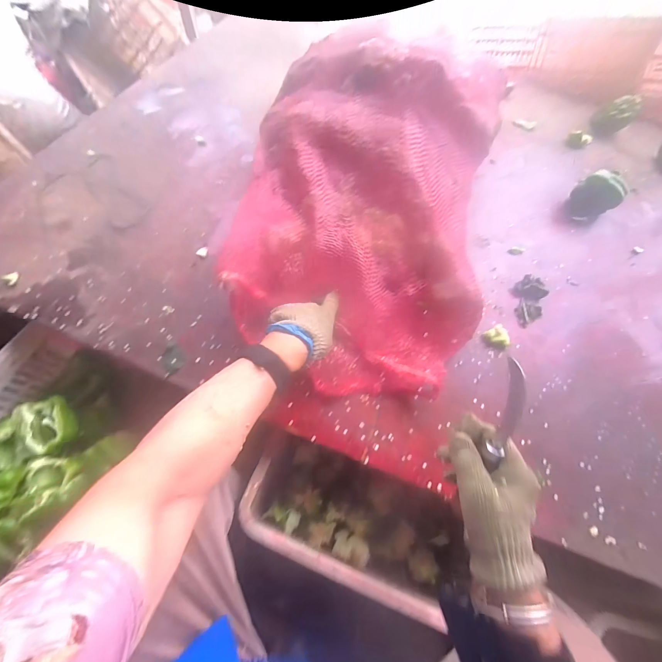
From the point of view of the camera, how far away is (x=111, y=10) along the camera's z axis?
3.343 feet

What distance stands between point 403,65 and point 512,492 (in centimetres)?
65.3

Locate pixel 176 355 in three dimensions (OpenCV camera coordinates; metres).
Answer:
(-0.237, 0.037, 0.460)

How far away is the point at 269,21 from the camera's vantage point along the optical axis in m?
0.931

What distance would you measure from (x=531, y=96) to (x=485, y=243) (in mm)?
609

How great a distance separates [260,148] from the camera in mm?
579

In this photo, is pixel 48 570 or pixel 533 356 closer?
pixel 48 570

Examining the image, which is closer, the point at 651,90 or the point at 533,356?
the point at 533,356

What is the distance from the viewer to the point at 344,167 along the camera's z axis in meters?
0.516

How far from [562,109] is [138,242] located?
112.4 centimetres

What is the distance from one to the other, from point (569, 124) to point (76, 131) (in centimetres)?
121.6

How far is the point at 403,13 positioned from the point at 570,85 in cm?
86.7

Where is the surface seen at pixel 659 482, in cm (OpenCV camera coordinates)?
(43.6, 20.2, 40.0)

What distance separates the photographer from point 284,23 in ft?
3.006

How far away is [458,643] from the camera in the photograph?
10.95 inches

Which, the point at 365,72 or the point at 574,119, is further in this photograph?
the point at 574,119

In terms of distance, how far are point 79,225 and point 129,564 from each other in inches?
24.94

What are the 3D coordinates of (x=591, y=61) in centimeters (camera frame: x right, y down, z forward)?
(72.2, -74.7, 83.5)

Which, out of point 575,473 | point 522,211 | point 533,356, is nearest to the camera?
point 575,473

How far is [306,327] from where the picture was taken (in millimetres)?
362

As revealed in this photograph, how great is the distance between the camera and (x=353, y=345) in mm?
466

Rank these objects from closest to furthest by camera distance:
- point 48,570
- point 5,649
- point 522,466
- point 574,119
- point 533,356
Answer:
point 5,649 < point 48,570 < point 522,466 < point 533,356 < point 574,119

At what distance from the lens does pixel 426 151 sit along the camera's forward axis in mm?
511
